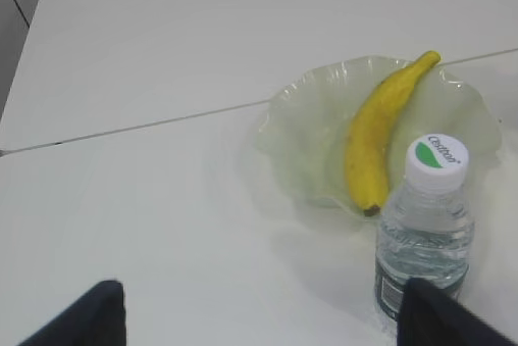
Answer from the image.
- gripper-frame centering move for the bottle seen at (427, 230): Right 10.2 centimeters / down 6.2 centimeters.
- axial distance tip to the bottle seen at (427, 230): 17.1 centimeters.
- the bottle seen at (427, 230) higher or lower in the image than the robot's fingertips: Higher.
